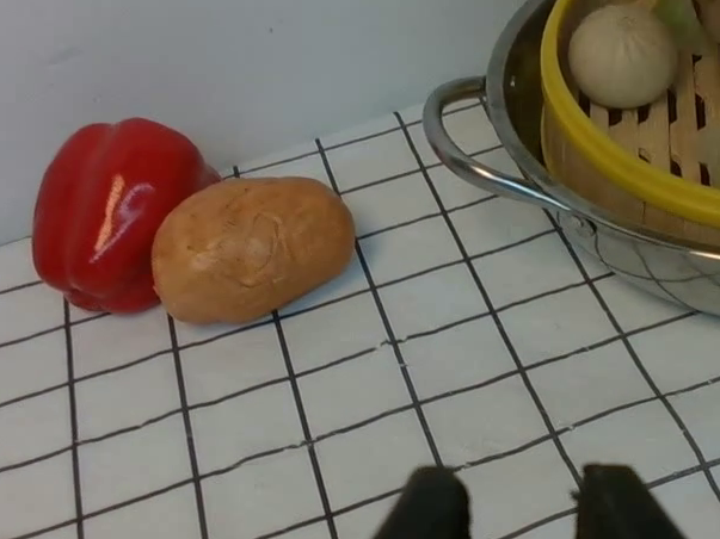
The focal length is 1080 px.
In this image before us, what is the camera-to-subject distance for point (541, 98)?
19.83 inches

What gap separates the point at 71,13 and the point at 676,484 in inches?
13.71

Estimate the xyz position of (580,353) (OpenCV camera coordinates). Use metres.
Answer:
(0.094, 0.036, 0.452)

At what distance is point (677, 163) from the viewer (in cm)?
46.9

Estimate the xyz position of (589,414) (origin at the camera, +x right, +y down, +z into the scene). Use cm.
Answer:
(9.2, 5.9, 42.9)

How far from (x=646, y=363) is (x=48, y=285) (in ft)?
0.907

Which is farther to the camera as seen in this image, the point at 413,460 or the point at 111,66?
the point at 111,66

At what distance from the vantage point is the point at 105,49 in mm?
542

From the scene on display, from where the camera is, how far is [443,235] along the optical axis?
0.524 metres

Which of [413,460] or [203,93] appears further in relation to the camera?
[203,93]

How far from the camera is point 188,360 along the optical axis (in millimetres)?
496

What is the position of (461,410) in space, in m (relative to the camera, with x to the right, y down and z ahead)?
(0.042, 0.059, 0.443)

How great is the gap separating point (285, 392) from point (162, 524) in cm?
7.4

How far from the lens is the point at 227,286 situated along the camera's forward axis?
1.568 ft

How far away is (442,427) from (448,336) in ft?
0.164

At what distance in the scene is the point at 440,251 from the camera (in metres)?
0.516

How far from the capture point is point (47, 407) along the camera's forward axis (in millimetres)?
493

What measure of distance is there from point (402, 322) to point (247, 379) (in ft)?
0.237

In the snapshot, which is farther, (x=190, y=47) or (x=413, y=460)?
(x=190, y=47)

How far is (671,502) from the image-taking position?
15.37 inches

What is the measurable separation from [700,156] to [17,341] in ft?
1.072
